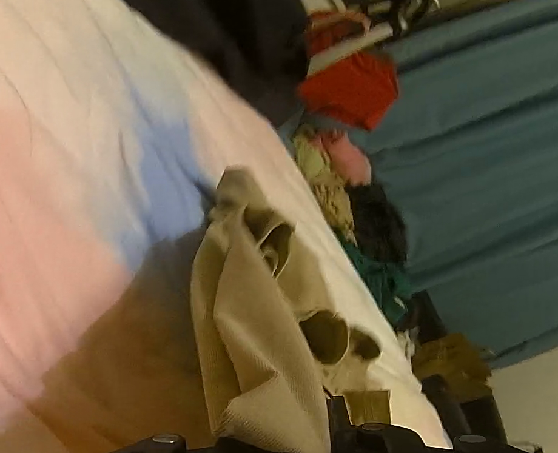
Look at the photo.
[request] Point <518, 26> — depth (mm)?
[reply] approximately 1415 mm
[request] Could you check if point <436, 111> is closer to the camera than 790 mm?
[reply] no
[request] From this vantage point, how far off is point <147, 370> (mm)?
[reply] approximately 233 mm
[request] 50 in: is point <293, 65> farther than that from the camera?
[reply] no
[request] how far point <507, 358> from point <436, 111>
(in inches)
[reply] approximately 50.3 in
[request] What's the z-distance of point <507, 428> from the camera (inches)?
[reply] approximately 66.9 in
